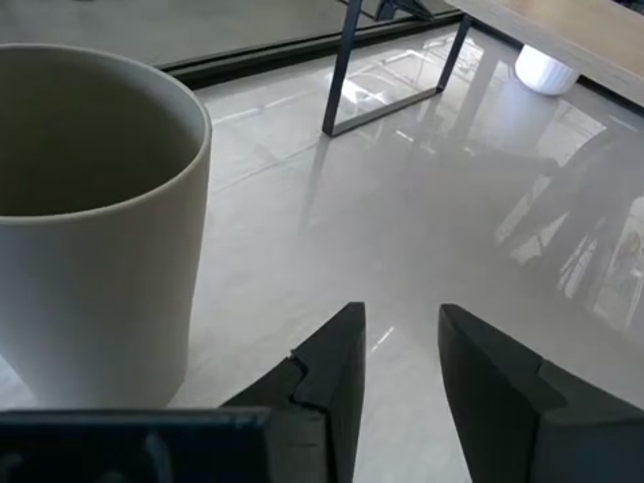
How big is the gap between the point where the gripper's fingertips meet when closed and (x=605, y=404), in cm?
5.5

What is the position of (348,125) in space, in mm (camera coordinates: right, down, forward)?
(26, -109, 407)

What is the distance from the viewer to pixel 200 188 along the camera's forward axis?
124mm

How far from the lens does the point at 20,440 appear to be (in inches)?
1.49

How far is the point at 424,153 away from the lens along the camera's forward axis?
1.326 feet

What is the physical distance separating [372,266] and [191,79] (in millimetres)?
251

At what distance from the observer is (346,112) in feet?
1.401

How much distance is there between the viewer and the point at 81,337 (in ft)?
0.433

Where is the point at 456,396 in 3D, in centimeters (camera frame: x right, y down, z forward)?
(2.8, 3.2, 8.8)

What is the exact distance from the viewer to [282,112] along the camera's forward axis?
1.331 ft

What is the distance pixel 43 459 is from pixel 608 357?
0.324 metres

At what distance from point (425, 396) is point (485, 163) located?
26.5cm

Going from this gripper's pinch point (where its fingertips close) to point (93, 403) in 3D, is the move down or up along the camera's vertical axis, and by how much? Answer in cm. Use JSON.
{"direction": "down", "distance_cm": 4.2}

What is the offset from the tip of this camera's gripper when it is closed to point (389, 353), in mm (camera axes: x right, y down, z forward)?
(19, 45, 141)

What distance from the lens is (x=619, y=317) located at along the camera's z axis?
0.996ft

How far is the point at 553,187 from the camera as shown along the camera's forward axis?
1.349 ft

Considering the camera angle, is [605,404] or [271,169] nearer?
[605,404]

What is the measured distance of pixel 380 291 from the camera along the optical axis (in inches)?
10.99

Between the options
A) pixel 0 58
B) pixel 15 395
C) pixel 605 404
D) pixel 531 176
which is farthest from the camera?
pixel 531 176

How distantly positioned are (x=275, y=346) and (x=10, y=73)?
16.3cm

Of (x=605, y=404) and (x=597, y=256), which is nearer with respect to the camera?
(x=605, y=404)

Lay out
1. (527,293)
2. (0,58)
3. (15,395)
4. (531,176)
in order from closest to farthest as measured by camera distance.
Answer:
(0,58) → (15,395) → (527,293) → (531,176)

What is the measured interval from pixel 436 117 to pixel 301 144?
17.1cm

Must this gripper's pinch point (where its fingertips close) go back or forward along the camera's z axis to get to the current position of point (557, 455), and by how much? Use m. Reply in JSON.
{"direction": "back", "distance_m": 0.057}

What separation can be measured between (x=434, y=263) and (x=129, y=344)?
213mm

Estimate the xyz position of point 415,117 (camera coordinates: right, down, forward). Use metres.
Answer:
(0.099, -0.130, 0.450)

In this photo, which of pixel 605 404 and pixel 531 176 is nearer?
pixel 605 404
